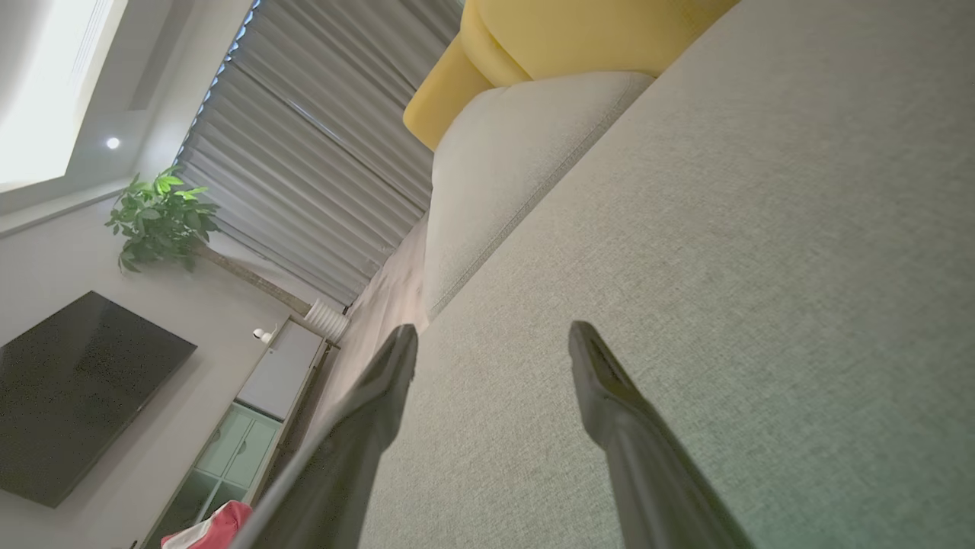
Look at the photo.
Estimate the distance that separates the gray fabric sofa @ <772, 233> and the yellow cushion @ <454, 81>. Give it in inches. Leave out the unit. 109.5
